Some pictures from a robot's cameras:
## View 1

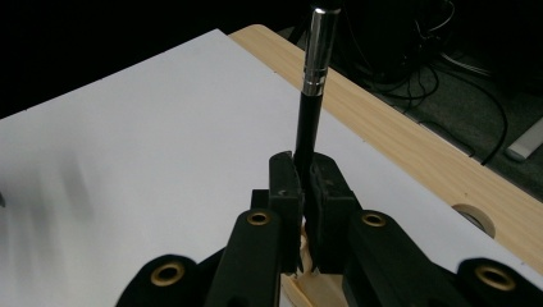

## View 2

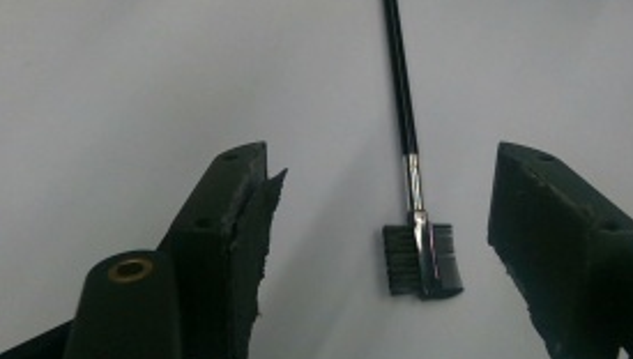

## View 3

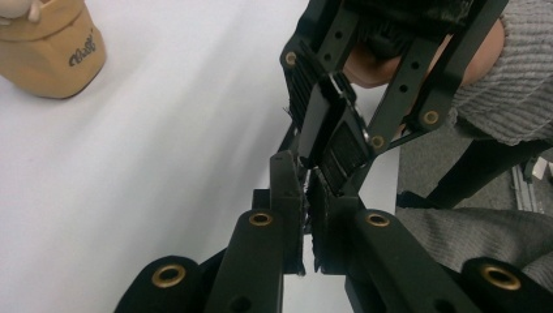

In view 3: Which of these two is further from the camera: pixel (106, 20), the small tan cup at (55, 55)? Pixel (106, 20).
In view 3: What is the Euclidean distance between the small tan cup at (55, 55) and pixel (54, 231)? 0.134m.
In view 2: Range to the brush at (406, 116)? 0.181m.
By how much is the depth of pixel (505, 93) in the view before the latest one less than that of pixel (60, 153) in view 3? 0.038m.
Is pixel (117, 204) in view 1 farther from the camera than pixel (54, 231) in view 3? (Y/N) Y.
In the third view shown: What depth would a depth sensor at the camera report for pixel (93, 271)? 0.190m.
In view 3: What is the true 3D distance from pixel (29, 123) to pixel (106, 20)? 0.142m.
